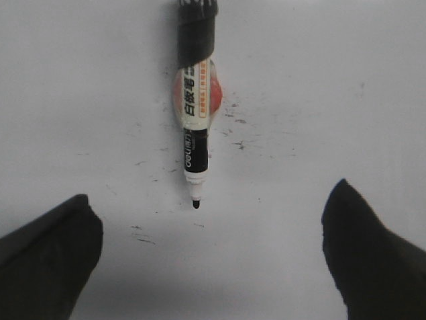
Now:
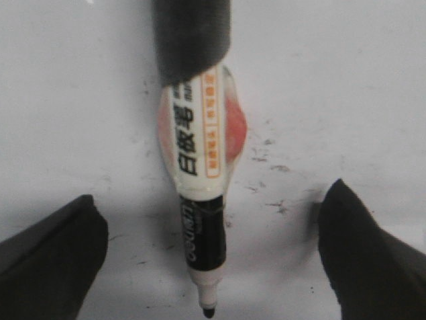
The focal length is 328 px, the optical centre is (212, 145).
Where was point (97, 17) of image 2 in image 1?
[142, 30]
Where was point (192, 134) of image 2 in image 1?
[192, 93]
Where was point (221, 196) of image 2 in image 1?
[206, 129]
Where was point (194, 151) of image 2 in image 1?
[193, 102]
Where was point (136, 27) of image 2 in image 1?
[163, 36]
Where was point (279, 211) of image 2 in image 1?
[240, 148]
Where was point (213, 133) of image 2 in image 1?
[203, 93]
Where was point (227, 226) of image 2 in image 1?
[208, 157]
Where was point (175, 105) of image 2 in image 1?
[185, 78]
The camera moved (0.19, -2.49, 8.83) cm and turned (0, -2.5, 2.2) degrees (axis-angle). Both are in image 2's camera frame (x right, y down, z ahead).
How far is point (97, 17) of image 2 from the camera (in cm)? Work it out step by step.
Same point in image 1: (142, 30)
Lens distortion: small
Corrected for the turn = (142, 30) rotated by (0, 2.5, -2.2) degrees = (153, 33)
Shift in x = 153 - 97 = 56 px
Pixels from centre = 153 - 212 = -59 px
Depth = (focal length * move right - pixels from centre * move ahead) / shift = (328 * 0.19 - (-59) * 8.83) / 56 = (62.32 - (-520.97)) / 56 = 583.29 / 56 = 10.4 cm
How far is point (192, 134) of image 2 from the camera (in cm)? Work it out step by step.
Same point in image 1: (192, 93)
Lens distortion: small
Corrected for the turn = (192, 93) rotated by (0, 2.5, -2.2) degrees = (204, 94)
Shift in y = 94 - 134 = -40 px
Pixels from centre = 94 - 145 = -51 px
Depth = (focal length * move down - pixels from centre * move ahead) / shift = (328 * (-2.49) - (-51) * 8.83) / (-40) = (-816.72 - (-450.33)) / (-40) = -366.39 / (-40) = 9.2 cm
